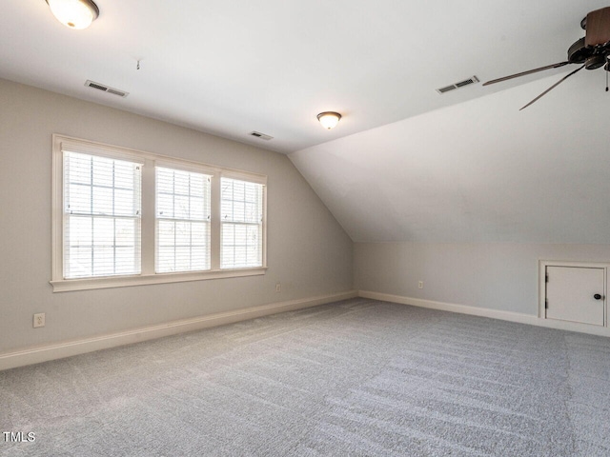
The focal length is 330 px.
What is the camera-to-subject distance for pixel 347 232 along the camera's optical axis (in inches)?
260

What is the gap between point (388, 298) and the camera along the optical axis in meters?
6.21

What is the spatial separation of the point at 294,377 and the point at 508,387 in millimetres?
1706

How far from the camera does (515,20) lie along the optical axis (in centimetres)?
213

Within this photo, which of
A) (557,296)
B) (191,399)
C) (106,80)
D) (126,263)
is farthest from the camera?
(557,296)

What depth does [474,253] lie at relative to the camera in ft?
17.0

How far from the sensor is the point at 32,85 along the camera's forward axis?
121 inches

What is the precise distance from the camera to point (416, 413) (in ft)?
7.31

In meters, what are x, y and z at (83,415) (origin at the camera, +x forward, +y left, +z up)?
(2.16, 1.44, -1.22)

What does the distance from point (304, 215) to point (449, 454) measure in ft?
13.9

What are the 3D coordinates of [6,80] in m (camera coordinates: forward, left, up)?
(2.94, 2.65, 1.31)

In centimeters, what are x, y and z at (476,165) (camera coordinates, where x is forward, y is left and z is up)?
(398, -205, 76)

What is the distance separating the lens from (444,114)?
3537 millimetres

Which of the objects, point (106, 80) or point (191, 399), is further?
point (106, 80)

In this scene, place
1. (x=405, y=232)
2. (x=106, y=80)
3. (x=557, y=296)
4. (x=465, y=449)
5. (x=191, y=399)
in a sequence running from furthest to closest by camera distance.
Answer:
(x=405, y=232)
(x=557, y=296)
(x=106, y=80)
(x=191, y=399)
(x=465, y=449)

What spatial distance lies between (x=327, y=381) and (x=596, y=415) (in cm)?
183

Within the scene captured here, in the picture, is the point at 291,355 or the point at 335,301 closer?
the point at 291,355

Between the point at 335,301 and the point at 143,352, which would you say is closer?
the point at 143,352

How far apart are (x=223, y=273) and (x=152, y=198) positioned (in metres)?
1.34

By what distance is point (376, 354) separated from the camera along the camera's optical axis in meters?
3.37

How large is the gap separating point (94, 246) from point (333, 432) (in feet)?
9.61

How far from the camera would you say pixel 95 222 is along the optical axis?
3.42 meters

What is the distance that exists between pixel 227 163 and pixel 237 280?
1.64 meters
